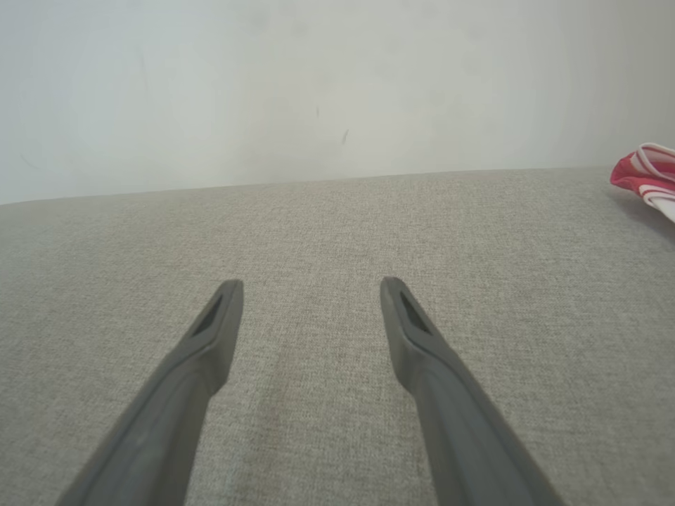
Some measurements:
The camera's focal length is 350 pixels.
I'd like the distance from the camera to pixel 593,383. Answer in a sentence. It's about 12.3 centimetres away.
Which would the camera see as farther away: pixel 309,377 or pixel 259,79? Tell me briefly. Pixel 259,79, by depth.
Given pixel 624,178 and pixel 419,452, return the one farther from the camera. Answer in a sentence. That would be pixel 624,178.
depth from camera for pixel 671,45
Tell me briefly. Roughly 36.2 centimetres.
